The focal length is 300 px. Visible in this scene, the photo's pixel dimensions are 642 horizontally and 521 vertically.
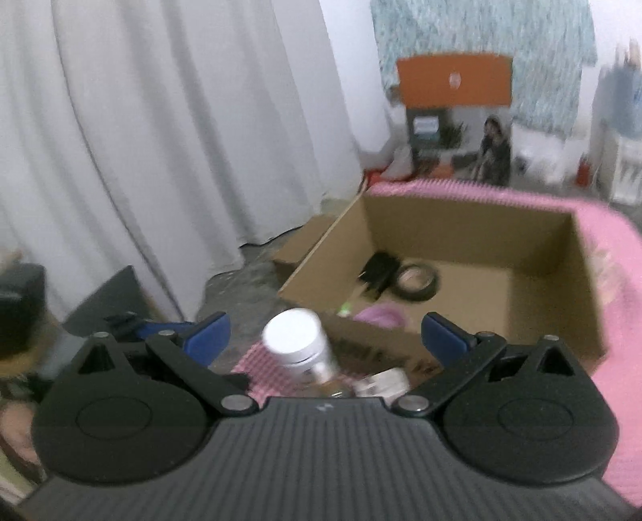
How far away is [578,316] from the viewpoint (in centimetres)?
20.6

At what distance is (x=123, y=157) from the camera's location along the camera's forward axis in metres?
0.85

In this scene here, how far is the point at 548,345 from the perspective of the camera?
0.07 meters

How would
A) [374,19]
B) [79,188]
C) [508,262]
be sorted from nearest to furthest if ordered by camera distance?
[508,262]
[79,188]
[374,19]

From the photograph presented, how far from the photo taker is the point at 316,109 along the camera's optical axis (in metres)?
1.43

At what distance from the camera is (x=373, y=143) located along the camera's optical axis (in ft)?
5.40

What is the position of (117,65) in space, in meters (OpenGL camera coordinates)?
(-0.748, 0.651, -0.721)

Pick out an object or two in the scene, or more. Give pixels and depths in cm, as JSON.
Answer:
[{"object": "jar", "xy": [299, 339], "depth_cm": 24.9}, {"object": "tape", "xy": [415, 283], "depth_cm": 40.0}, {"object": "box", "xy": [474, 281], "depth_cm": 37.4}]

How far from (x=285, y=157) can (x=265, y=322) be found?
31.10 inches

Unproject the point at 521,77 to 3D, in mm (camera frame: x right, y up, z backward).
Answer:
(1085, 941, -1203)

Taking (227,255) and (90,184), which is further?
(227,255)

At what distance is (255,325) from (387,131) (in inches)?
55.33

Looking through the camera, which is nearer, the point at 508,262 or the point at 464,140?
the point at 508,262

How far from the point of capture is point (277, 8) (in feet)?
3.73

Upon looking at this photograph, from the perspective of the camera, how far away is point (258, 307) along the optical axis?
1.14 m

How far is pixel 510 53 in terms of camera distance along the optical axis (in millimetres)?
1148

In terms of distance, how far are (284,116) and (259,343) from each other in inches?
48.15

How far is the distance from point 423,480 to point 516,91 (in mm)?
1864
